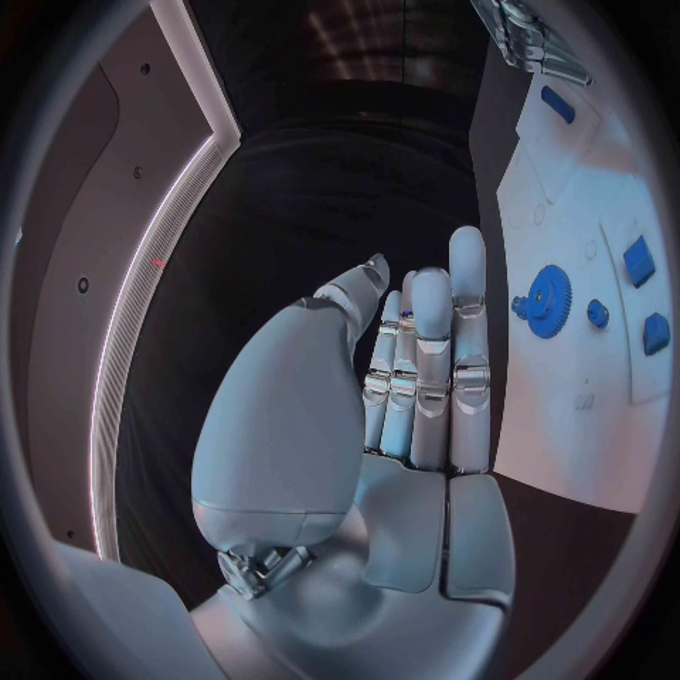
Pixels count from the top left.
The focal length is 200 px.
the point at (268, 135) depth	1.009 metres.
the point at (281, 196) to the point at (503, 237) depth separation	0.608 metres.
the point at (359, 194) camera distance	0.781 metres.
the point at (367, 169) camera depth	0.805 metres.
